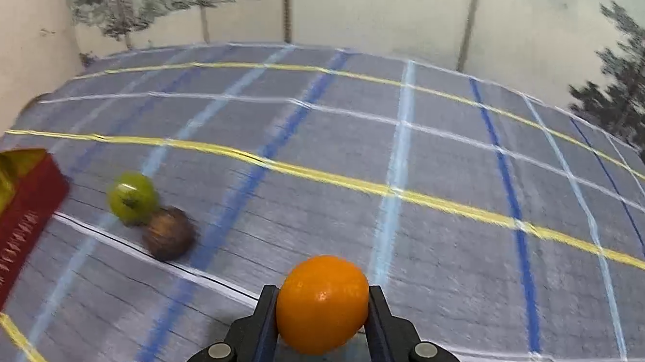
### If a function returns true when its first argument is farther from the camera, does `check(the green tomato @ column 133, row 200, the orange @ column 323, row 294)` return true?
yes

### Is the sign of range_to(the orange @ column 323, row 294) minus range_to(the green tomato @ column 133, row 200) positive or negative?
negative

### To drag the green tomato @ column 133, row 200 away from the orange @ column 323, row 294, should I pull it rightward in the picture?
no

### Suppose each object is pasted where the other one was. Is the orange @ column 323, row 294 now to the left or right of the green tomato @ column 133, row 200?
left

